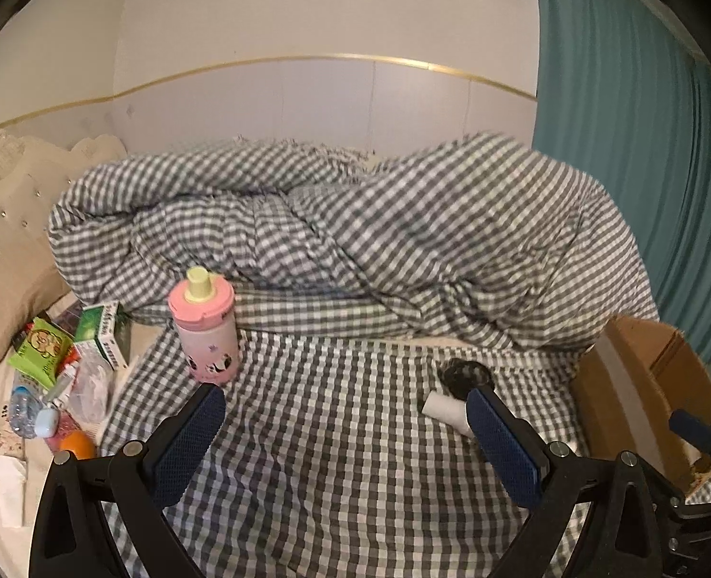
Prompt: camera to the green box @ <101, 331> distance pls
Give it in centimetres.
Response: 30.5

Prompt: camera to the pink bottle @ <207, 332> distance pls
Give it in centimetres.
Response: 30.8

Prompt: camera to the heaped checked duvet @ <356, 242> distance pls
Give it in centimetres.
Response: 37.5

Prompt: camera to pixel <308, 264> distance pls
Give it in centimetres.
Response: 38.8

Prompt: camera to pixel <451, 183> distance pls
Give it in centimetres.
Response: 35.2

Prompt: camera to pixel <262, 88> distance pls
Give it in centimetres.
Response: 96.9

